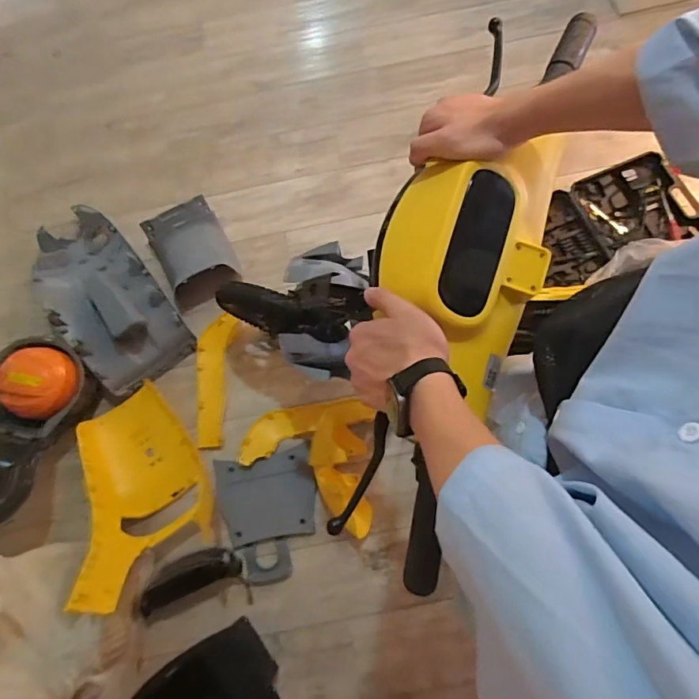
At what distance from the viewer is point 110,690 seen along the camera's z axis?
121.3 centimetres

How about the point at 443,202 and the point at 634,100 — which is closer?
the point at 634,100

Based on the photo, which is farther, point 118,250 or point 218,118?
point 218,118

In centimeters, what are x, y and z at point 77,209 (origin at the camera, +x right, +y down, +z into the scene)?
(-89.8, -46.1, 158.3)

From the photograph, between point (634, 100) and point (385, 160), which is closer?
point (634, 100)

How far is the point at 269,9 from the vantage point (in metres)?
1.98

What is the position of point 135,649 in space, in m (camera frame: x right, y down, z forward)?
(-0.559, 0.784, 1.251)

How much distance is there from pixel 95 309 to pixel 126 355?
0.16 meters

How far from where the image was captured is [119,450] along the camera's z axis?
4.595 ft

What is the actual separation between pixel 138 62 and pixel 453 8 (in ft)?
4.11

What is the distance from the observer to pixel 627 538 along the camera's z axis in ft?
0.77

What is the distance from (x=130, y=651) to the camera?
1.24 m

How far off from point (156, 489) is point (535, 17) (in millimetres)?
2213

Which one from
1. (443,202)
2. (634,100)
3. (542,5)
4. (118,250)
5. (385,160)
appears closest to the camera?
(634,100)

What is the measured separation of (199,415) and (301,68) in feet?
4.46

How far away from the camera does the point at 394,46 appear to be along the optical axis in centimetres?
188.5

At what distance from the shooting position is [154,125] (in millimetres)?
1754

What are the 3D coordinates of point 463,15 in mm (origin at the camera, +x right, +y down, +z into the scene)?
(455, -1331, 1907)

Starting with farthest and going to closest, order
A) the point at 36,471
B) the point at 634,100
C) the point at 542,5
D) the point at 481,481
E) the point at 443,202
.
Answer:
the point at 542,5
the point at 36,471
the point at 443,202
the point at 634,100
the point at 481,481

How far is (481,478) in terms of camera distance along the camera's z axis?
29.5 cm

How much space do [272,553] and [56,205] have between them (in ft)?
4.34

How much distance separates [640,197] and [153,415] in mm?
1713

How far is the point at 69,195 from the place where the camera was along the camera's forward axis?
1.61m
